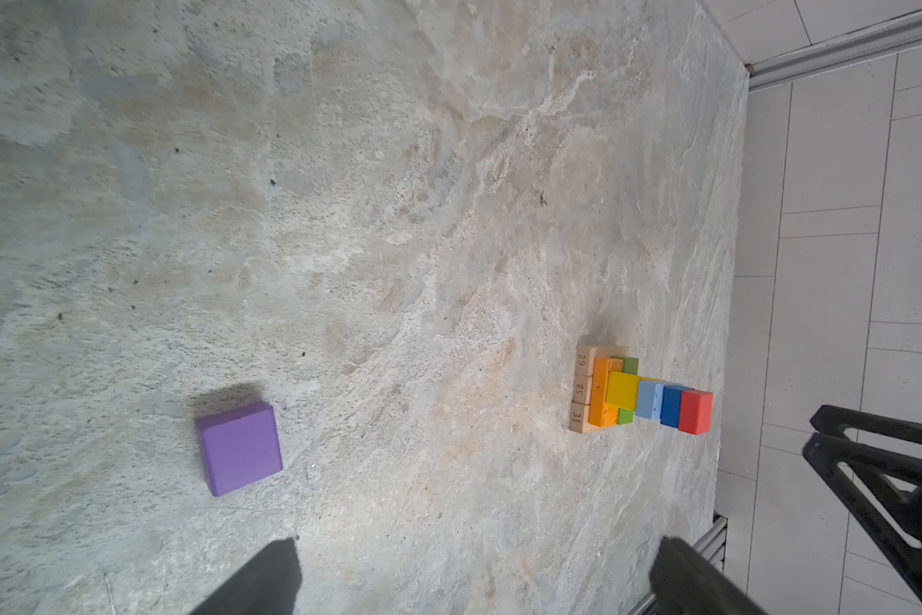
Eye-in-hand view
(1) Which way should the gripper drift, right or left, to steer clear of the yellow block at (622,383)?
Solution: left
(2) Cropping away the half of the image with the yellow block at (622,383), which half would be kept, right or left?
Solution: left
